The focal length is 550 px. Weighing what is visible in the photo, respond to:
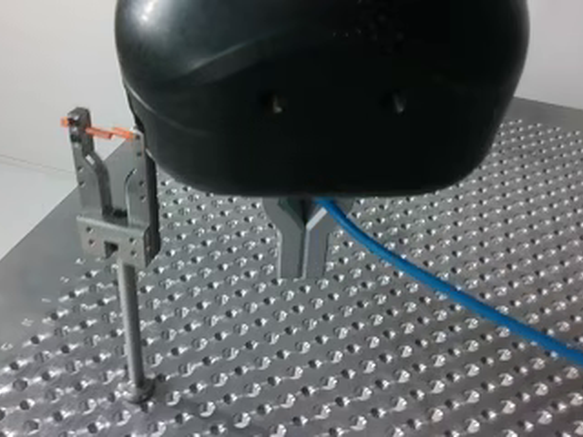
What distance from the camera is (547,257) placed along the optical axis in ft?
1.44

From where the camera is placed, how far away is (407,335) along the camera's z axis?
14.10 inches

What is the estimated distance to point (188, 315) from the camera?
34.9cm

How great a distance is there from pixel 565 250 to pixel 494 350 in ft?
0.46

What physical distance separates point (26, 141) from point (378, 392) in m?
1.51

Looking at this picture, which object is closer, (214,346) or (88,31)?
(214,346)

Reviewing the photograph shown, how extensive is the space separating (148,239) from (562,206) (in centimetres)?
40.1

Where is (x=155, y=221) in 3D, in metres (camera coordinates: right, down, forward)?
(-0.056, 0.001, 0.227)

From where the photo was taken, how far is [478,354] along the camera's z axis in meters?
0.35

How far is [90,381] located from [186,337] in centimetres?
6.1

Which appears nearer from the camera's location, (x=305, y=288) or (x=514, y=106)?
(x=305, y=288)

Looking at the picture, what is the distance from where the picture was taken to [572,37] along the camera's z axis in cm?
104.0

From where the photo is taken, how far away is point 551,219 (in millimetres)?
481

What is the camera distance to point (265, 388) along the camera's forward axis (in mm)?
313

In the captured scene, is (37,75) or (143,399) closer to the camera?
(143,399)

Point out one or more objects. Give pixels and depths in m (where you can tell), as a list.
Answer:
- clip (110, 228): 0.221 m
- blue cable (460, 301)

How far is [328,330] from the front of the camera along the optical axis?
0.35 m

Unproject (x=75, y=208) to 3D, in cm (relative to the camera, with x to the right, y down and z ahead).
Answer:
(-16.8, -0.8, 42.2)
